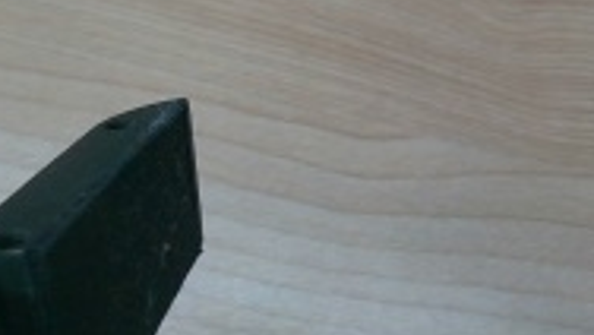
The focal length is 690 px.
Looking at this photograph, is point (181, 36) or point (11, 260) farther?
point (181, 36)

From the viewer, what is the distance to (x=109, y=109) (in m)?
0.173

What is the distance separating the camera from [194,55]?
0.582 ft

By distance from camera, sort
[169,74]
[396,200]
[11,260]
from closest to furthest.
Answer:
[11,260]
[396,200]
[169,74]

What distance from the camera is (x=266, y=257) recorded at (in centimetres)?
15.1

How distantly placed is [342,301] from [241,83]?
0.060 metres

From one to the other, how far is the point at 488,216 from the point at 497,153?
0.016 m

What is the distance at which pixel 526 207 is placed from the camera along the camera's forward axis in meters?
0.149

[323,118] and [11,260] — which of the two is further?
[323,118]

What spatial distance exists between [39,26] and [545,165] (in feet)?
0.432

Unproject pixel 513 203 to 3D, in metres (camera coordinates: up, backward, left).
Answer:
(-0.008, -0.150, -0.048)

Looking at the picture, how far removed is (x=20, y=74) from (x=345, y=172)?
0.084 m

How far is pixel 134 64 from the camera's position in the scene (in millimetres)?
178

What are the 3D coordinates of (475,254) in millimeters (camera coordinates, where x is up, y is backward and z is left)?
(-19, -146, -38)

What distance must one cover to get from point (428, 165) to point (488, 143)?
0.051 ft

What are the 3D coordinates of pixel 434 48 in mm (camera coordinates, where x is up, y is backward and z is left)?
(30, -171, -35)

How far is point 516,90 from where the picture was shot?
0.534 ft

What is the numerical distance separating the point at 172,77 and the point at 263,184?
38mm

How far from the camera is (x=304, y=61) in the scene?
0.567 feet

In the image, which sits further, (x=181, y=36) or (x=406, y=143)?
(x=181, y=36)

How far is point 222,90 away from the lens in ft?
0.564

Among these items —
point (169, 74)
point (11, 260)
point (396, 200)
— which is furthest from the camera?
point (169, 74)

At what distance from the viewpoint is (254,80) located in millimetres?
172
